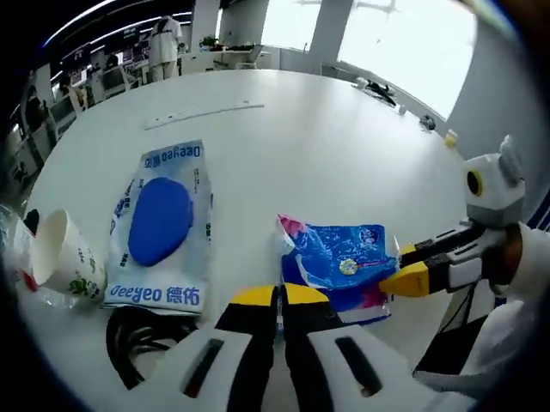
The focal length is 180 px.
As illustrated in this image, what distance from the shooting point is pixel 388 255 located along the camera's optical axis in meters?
0.196

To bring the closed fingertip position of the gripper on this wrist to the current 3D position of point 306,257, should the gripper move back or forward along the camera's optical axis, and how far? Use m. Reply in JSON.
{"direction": "forward", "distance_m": 0.031}

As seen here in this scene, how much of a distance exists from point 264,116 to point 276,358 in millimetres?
419

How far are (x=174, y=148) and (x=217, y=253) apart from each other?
6.05 inches

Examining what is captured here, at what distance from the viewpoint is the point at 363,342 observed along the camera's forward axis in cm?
4.9

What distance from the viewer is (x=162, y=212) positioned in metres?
0.165

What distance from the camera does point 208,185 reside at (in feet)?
0.639

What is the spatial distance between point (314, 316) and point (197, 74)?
3.270ft

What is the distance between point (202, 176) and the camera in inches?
7.91

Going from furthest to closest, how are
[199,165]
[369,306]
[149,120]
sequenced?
[149,120] → [199,165] → [369,306]

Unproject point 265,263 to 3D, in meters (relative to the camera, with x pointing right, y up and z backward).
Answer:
(-0.014, -0.056, -0.168)

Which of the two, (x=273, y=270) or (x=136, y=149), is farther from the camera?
(x=136, y=149)

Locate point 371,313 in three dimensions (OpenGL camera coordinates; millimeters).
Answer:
(89, -106, -135)

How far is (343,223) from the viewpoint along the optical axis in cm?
21.6

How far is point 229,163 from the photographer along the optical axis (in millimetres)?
248

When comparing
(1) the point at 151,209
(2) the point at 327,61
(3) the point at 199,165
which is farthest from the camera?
(2) the point at 327,61

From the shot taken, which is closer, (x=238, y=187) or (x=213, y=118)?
(x=238, y=187)

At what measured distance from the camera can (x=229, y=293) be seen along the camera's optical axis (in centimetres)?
14.3

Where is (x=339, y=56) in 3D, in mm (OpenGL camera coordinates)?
(899, 2233, -1921)

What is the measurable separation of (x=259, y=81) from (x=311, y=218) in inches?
25.49

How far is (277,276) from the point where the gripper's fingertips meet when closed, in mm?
41

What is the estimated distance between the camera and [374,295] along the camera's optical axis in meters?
0.143

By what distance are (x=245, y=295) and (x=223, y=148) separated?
23.8cm

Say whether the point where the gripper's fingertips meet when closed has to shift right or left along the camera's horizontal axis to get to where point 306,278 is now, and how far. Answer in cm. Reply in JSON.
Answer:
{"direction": "right", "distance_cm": 2.4}

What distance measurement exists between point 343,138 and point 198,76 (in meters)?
0.707

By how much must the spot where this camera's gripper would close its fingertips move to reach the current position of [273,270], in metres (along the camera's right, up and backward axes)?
(-0.003, -0.013, -0.041)

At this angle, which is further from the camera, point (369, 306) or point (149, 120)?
point (149, 120)
